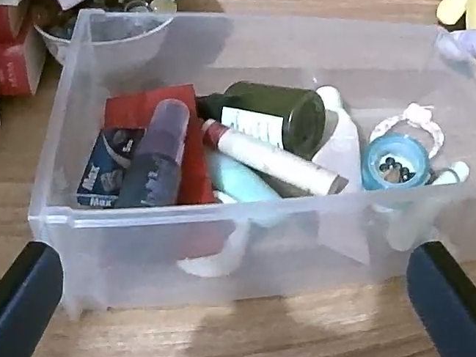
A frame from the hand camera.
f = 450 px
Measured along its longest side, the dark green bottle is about 6.2 centimetres.
